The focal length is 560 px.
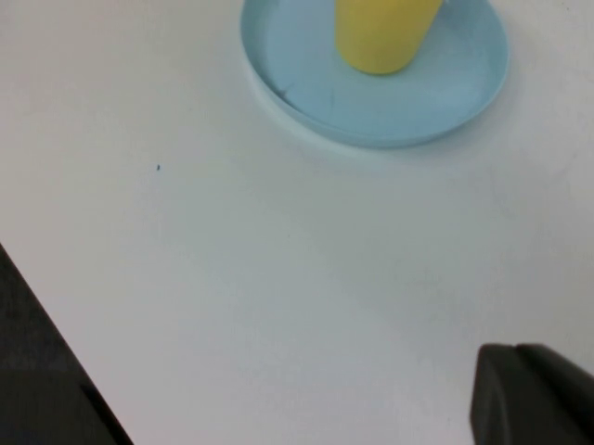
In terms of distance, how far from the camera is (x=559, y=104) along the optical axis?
375 millimetres

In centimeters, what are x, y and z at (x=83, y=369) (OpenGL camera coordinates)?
(-10.5, -7.2, -28.7)

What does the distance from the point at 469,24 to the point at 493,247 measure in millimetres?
172

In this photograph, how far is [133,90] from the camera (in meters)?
0.366

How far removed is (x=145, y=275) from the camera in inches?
12.23

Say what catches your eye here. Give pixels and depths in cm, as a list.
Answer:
- plate [316,92]: 37.0 cm

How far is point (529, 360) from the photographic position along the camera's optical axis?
104 millimetres

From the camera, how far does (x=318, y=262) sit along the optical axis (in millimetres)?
318

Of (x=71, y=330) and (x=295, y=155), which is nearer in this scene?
(x=71, y=330)

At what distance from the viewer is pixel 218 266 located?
315 mm

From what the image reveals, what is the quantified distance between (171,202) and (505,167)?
20.6 cm

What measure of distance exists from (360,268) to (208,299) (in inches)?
3.43

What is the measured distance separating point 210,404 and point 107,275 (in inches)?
3.59

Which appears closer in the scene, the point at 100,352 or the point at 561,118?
the point at 100,352

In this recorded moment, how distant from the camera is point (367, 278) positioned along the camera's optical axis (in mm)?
315

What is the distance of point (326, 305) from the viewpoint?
12.10 inches

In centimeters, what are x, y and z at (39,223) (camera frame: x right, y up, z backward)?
(-14.2, 0.3, -32.2)
